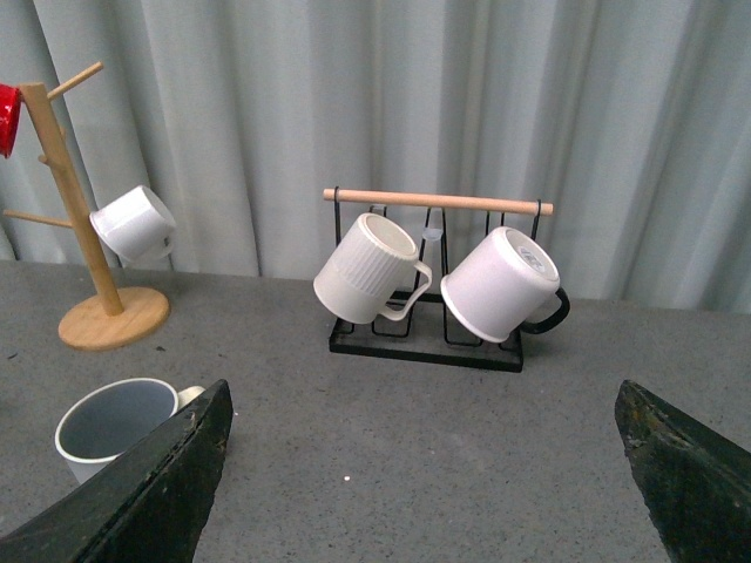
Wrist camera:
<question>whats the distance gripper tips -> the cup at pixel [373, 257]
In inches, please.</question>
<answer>About 14.7 in.</answer>
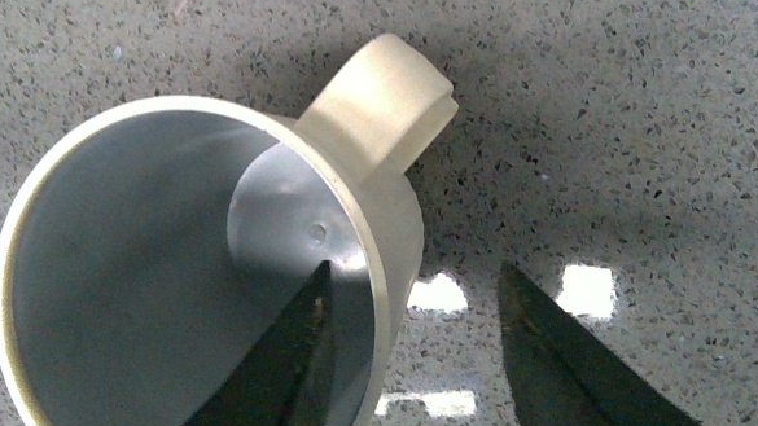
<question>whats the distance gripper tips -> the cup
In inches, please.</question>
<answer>About 3.1 in.</answer>
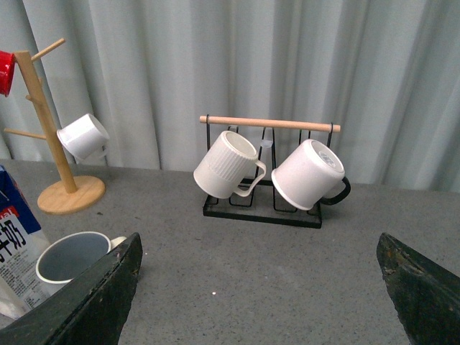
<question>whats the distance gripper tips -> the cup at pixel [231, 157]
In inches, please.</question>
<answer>About 14.7 in.</answer>
